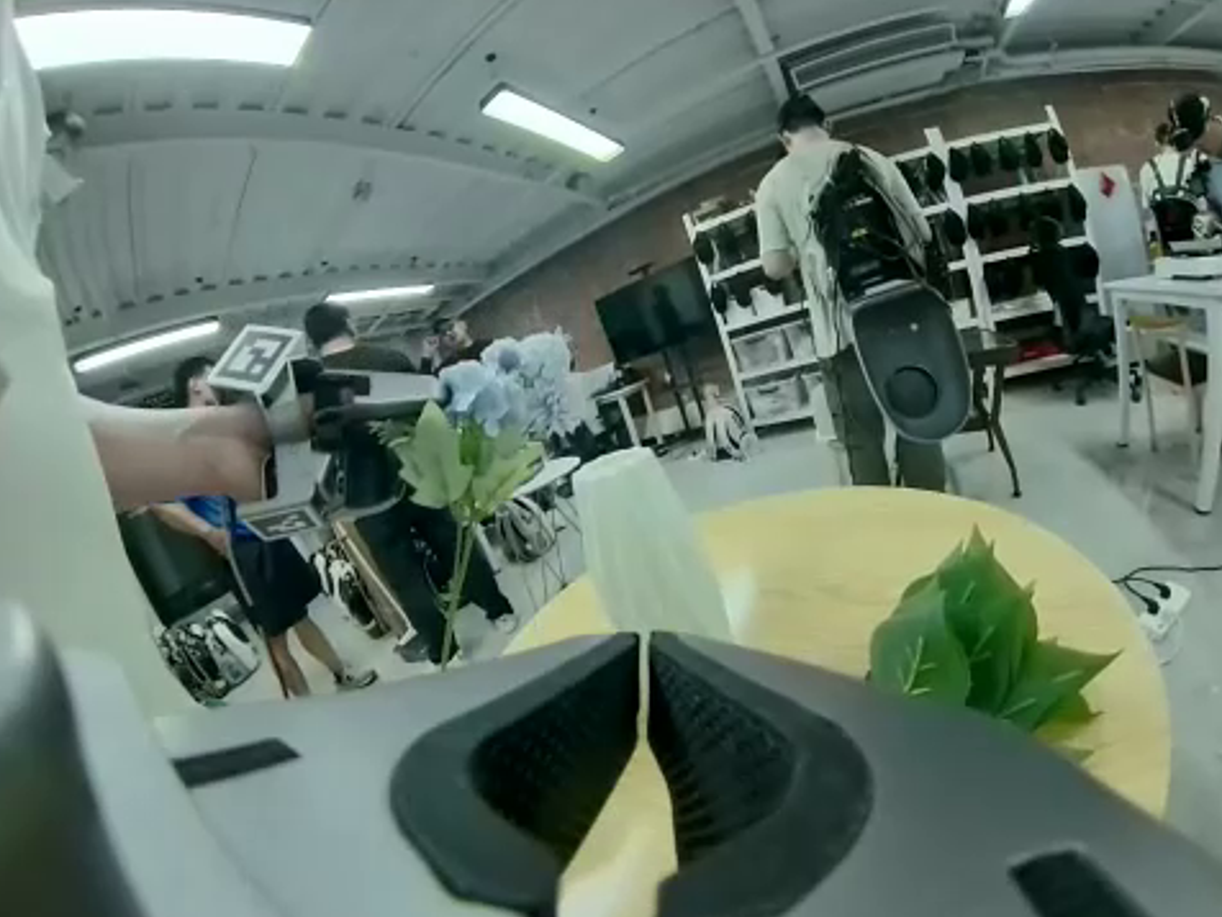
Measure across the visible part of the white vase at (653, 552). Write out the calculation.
True size ≈ 6.4 cm
Edge pixels: (589, 580), (696, 535)
Apparent size = √((696 − 589)² + (580 − 535)²) = 116 px
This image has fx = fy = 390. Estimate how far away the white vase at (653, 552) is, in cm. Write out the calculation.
Depth = focal length × true size ÷ apparent size = 390 × 6.4 ÷ 116 = 21.5 cm
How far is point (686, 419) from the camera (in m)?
3.961
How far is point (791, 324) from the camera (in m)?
2.851
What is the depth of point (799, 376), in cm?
295.9
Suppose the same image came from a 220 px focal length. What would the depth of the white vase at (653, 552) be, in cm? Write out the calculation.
Depth = focal length × true size ÷ apparent size = 220 × 6.4 ÷ 116 = 12.1 cm
